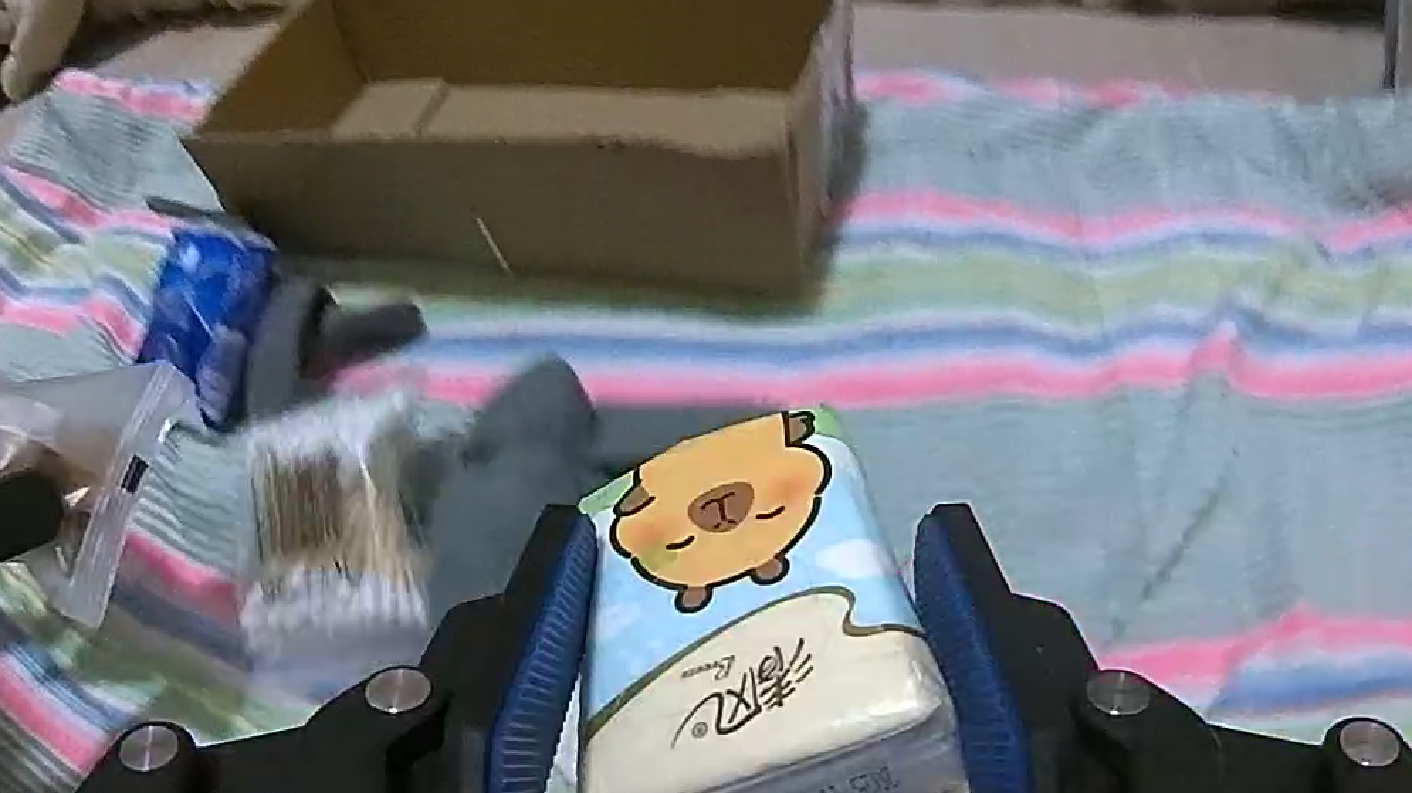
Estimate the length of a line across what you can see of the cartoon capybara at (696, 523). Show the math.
Real size ≈ 3.2 cm
Endpoints: (620, 552), (830, 473)
Apparent size = √((830 - 620)² + (552 - 473)²) = 224 px
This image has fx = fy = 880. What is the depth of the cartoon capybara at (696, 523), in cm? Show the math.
Depth = focal length × real size / apparent size = 880 × 3.2 / 224 = 12.6 cm
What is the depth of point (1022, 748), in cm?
6.6
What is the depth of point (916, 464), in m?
0.235
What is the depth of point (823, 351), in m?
0.268
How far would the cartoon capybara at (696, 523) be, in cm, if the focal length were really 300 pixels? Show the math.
Depth = focal length × real size / apparent size = 300 × 3.2 / 224 = 4.3 cm
